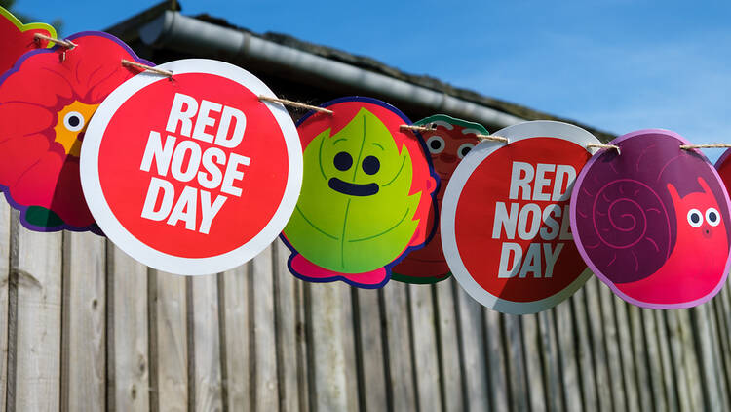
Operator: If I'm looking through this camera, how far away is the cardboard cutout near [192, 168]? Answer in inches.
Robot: 39.2
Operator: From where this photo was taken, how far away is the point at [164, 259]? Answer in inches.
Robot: 38.6
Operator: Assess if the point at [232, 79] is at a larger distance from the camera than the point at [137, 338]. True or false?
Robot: false
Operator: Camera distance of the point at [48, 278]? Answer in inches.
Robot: 51.2
